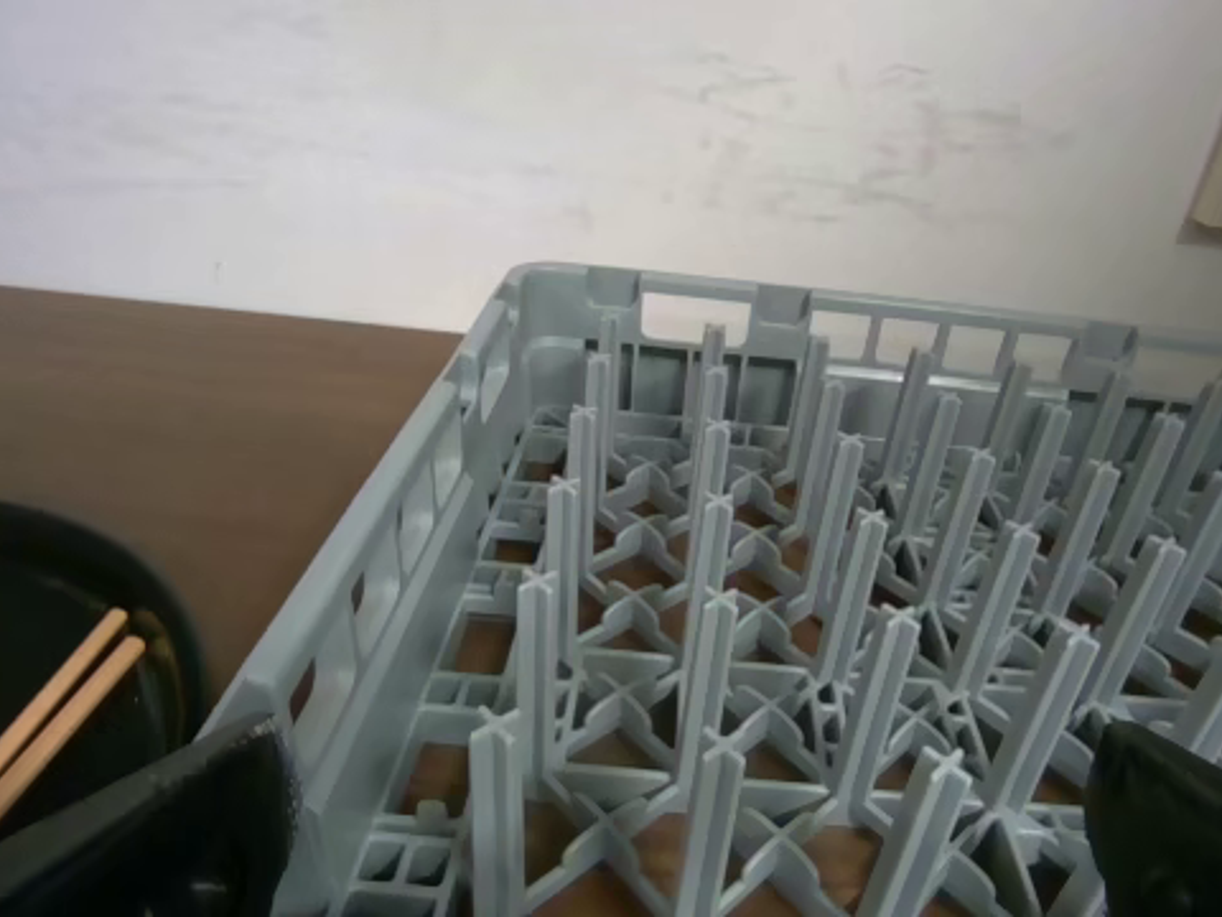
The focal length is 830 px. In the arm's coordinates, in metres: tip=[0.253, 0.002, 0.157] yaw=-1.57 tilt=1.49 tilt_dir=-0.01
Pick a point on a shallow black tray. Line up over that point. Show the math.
Shallow black tray: pixel (52, 571)
Spot straight below the gripper: below the picture
Gap right in the picture ≈ -0.258 m
Gap up in the picture ≈ 0.213 m
Picture right, in the arm's axes = (cos(yaw), sin(yaw)) = (cos(-1.57), sin(-1.57)) = (0.001, -1.000)
Picture up, in the arm's axes = (-sin(yaw), cos(yaw)) = (1.000, 0.001)
Move = gap right × picture right + gap up × picture up = -0.258 × (0.001, -1.000) + 0.213 × (1.000, 0.001) = (0.213, 0.258) m
New position = tip + move = (0.253, 0.002) + (0.213, 0.258) = (0.466, 0.260) m
Length of the move = √(0.213² + 0.258²) = 0.335 m
Lined up before the move (within 0.02 m)? 0.335 ≥ 0.02, so no
